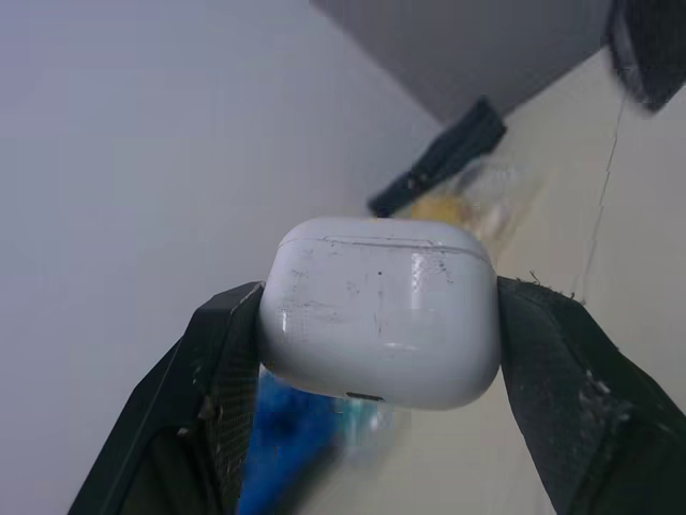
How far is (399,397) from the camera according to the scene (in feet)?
0.28

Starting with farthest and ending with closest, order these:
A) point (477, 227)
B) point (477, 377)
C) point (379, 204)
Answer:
point (379, 204), point (477, 227), point (477, 377)

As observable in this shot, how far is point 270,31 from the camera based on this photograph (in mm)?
790

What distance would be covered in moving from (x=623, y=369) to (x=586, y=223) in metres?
0.37

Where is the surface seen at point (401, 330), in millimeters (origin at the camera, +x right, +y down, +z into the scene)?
(11, 14, 84)

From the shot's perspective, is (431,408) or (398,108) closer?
(431,408)

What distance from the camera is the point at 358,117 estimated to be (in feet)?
2.73

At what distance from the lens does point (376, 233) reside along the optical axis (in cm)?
9.8

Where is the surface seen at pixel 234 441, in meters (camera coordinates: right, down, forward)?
(-0.019, 0.031, 0.072)

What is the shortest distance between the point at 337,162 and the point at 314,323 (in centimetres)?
72.8

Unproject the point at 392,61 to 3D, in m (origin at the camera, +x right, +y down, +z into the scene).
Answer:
(0.099, -0.404, 0.861)

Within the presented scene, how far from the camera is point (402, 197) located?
0.70 meters

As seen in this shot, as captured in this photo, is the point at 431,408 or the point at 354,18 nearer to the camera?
the point at 431,408

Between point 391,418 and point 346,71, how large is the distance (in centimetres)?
68.8

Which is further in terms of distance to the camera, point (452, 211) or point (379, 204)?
point (379, 204)

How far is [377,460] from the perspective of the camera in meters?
0.40

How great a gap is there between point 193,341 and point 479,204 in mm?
518

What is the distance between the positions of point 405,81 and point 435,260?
2.890ft

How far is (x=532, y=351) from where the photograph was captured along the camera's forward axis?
3.05 inches

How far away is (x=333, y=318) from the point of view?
0.285ft

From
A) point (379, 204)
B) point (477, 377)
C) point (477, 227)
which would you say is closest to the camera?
point (477, 377)

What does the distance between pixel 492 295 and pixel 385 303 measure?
0.02 metres

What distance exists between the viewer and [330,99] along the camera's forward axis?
2.675 feet
